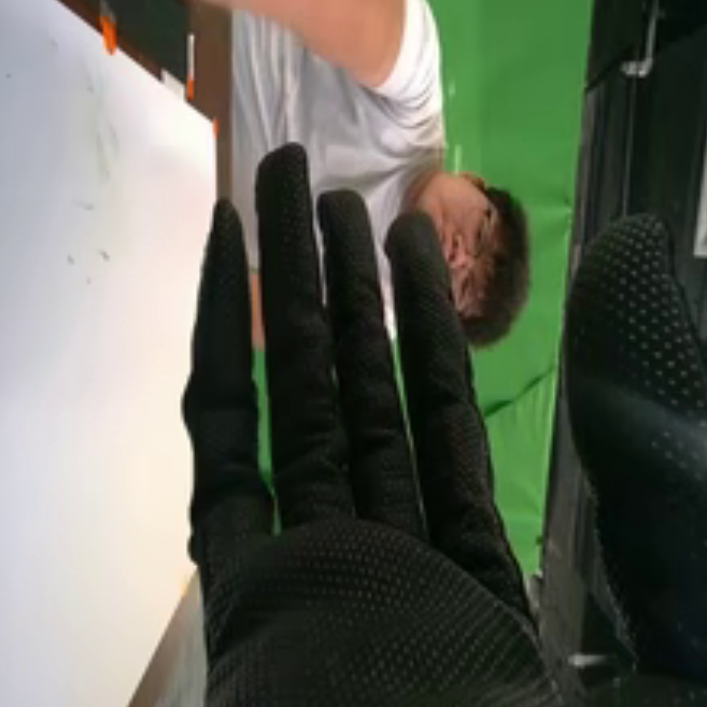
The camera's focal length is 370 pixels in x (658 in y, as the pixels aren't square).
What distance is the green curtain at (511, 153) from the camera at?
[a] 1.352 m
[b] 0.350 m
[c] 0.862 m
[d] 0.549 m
a
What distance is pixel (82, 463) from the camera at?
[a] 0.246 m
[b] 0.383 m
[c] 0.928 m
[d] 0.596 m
a
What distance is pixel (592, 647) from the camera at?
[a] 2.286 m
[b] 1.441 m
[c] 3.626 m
a
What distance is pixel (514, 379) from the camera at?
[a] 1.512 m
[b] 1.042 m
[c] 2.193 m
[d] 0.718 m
a
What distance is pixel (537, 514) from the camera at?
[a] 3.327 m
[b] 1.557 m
b
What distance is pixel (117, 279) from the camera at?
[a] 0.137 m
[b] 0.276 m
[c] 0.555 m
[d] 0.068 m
b
